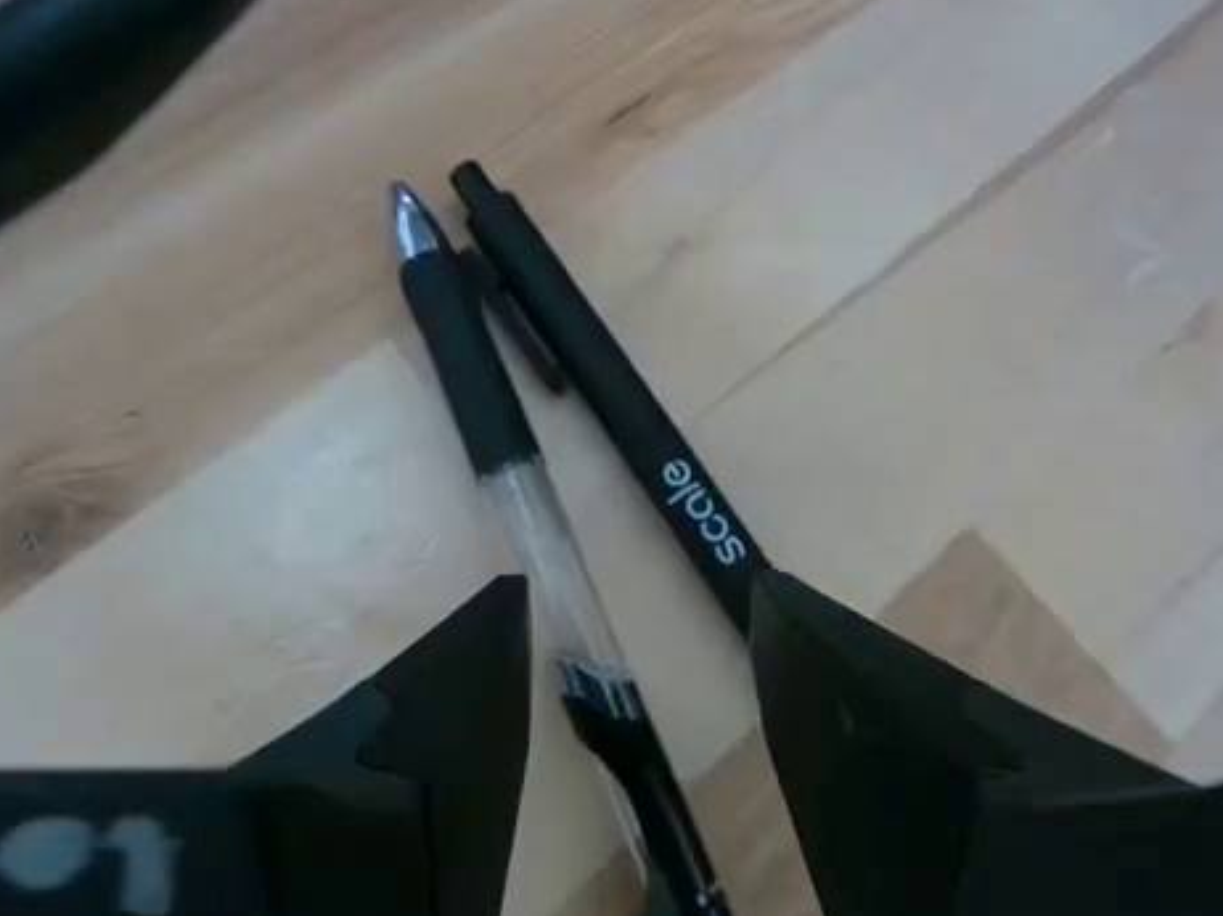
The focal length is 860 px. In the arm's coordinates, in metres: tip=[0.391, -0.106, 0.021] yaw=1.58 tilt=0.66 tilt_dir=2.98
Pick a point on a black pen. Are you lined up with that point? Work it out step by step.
Black pen: at (599, 684)
Going straight down, the gripper lands at: (616, 635)
Offset right in the picture ≈ -0.003 m
Offset up in the picture ≈ -0.008 m
Picture right, in the arm's axes = (cos(yaw), sin(yaw)) = (cos(1.58), sin(1.58)) = (-0.009, 1.000)
Picture up, in the arm's axes = (-sin(yaw), cos(yaw)) = (-1.000, -0.009)
Move = offset right · picture right + offset up · picture up = -0.003 · (-0.009, 1.000) + (-0.008) · (-1.000, -0.009) = (0.008, -0.003) m
Target = tip + move = (0.391, -0.106) + (0.008, -0.003) = (0.399, -0.109) m
Length of the move = √(0.008² + (-0.003)²) = 0.009 m
Lined up (within 0.02 m)? 0.009 < 0.02, so yes
